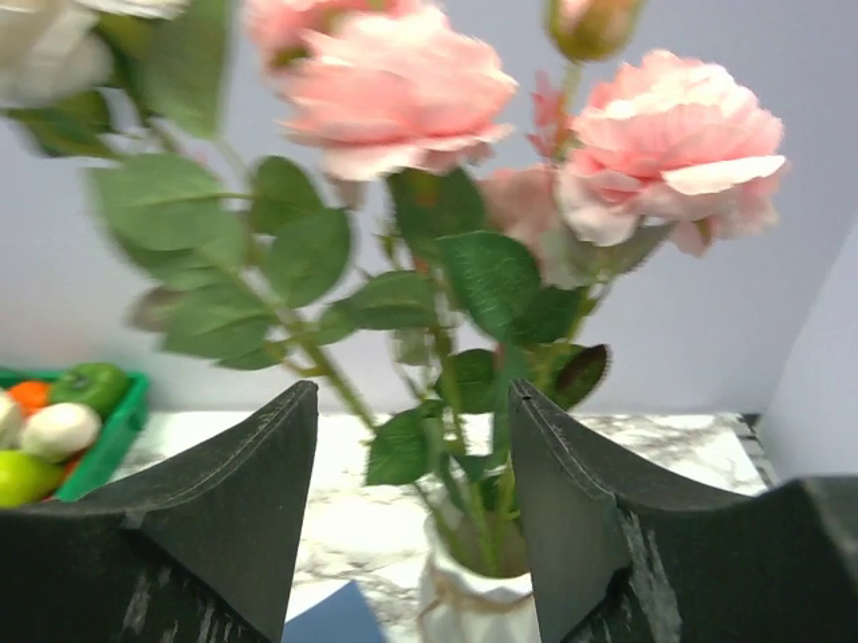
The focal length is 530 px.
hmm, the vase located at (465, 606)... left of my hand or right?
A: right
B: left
A
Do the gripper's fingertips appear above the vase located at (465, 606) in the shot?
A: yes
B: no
A
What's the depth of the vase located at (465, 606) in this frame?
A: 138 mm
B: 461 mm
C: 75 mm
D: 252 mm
D
